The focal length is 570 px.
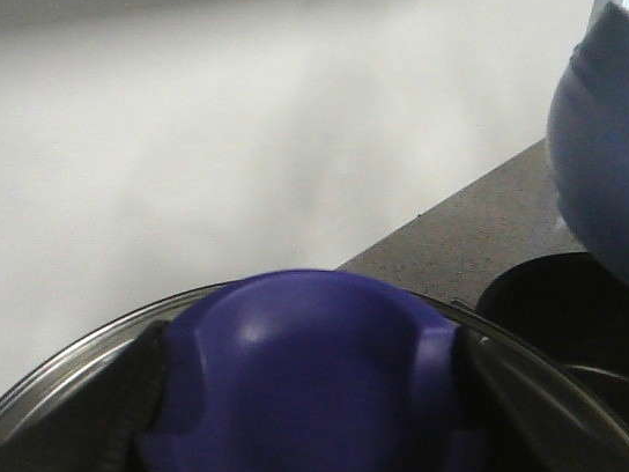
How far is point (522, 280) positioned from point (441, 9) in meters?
0.265

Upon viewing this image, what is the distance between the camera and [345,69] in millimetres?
425

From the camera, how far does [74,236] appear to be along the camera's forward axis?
1.060ft

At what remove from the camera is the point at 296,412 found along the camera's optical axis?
0.094m

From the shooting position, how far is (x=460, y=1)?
49.8cm

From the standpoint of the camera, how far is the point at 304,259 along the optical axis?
49.5 centimetres

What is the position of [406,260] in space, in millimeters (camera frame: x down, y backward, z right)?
(24, -548, 88)

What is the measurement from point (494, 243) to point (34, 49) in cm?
45.1

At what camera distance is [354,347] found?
0.332 feet

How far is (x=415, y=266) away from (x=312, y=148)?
17.1 cm

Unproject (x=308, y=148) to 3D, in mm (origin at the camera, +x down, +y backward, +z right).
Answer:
(-67, -433, -5)

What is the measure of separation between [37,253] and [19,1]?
0.429 feet

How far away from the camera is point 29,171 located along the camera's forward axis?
0.946 feet

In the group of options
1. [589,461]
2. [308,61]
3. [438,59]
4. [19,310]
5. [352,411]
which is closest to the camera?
[589,461]

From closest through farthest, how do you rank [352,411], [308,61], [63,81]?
[352,411] → [63,81] → [308,61]

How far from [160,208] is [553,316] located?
0.252m

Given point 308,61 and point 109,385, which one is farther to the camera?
point 308,61

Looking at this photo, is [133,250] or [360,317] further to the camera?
[133,250]

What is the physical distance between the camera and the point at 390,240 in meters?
0.576

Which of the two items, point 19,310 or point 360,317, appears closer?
point 360,317

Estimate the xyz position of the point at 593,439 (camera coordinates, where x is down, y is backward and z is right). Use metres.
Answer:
(0.027, -0.078, 0.037)

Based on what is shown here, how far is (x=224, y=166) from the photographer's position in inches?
14.94

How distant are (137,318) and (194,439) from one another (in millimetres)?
128
